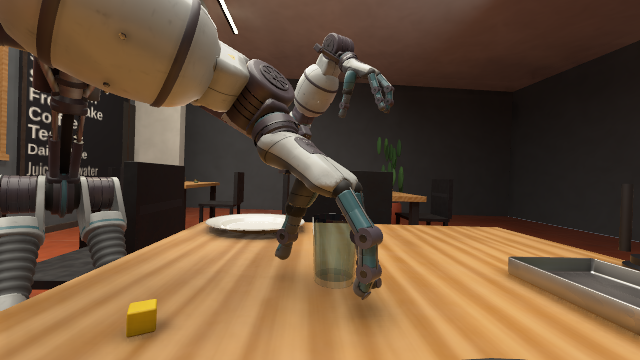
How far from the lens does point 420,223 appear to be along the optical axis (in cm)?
545.5

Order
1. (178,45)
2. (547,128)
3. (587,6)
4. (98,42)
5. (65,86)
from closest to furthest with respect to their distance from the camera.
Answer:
(98,42)
(178,45)
(65,86)
(587,6)
(547,128)

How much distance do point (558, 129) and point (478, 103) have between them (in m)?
1.869

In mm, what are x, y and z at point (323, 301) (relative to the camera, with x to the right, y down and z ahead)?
(4, 142, 305)

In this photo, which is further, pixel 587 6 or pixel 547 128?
pixel 547 128

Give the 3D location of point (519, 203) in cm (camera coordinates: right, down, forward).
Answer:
(524.4, 61.8, 685.9)

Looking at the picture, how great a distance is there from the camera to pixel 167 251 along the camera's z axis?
1.559 feet

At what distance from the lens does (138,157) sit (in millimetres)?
5311

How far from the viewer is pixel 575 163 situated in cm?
547.8

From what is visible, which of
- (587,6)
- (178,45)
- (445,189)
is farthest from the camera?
(587,6)

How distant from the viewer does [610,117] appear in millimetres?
4878

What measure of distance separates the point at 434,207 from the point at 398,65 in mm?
3840

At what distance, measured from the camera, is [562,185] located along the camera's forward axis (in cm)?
573.6

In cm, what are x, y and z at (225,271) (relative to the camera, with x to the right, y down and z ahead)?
(-14.0, 13.6, 38.8)

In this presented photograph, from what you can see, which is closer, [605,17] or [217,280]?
[217,280]

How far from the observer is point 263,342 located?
0.742 ft

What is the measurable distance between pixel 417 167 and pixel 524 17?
3.749 meters

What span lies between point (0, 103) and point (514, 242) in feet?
15.684

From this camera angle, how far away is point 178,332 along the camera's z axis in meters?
0.236

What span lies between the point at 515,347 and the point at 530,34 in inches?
234.43

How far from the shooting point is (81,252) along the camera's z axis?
4.197 ft

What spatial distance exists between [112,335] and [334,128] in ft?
22.357

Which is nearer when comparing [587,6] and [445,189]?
[445,189]
